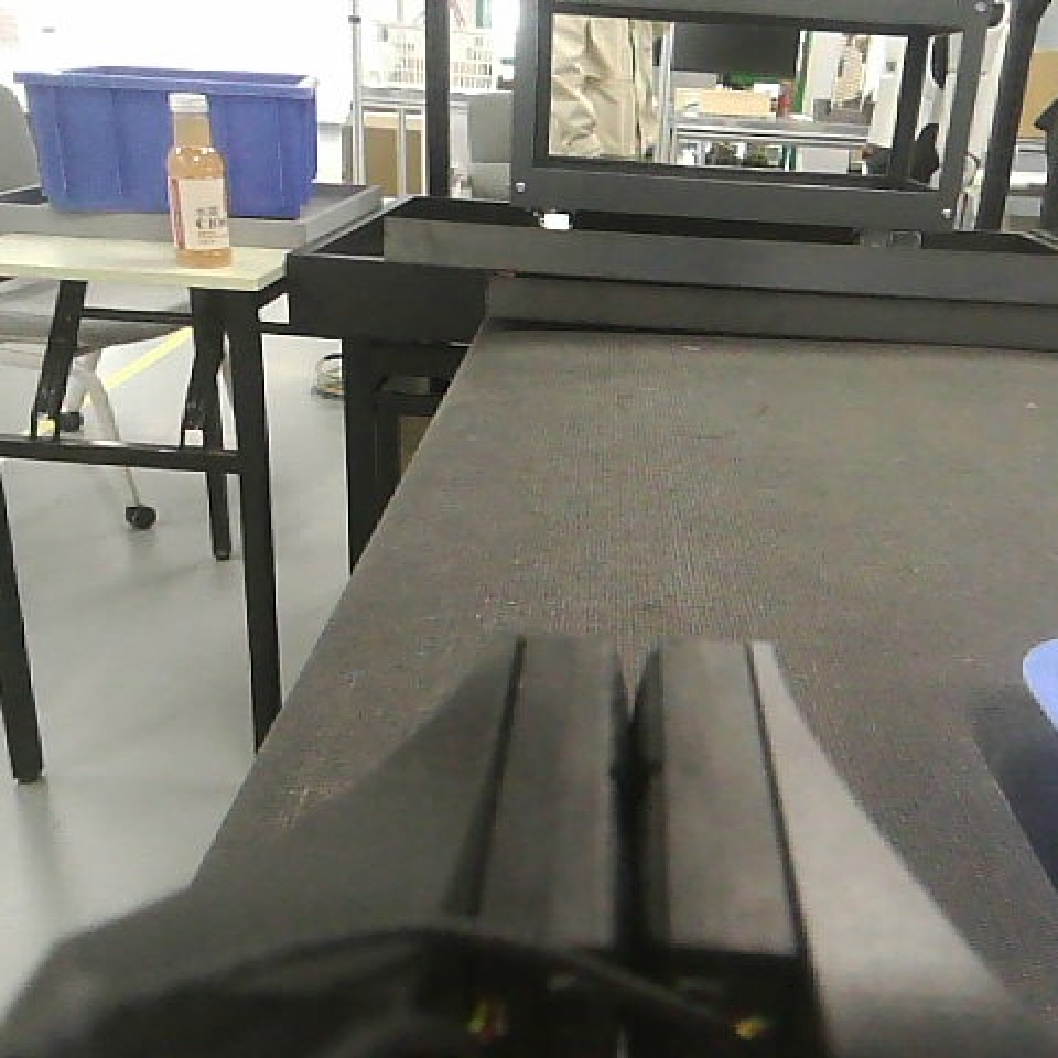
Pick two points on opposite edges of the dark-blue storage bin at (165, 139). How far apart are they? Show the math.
Physical span: about 18.5 cm
Endpoints: (163, 209), (168, 68)
Span in the image = sqrt((168 - 163)^2 + (209 - 68)^2) = 141 px
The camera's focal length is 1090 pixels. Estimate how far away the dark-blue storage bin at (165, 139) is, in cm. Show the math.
Depth = focal length * physical span / span in the image = 1090 * 18.5 / 141 = 143.0 cm
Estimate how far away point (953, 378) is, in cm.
88.6
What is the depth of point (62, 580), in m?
2.436
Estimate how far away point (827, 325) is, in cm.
97.7
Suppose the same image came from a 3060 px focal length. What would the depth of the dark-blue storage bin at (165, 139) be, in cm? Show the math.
Depth = focal length * physical span / span in the image = 3060 * 18.5 / 141 = 401.5 cm
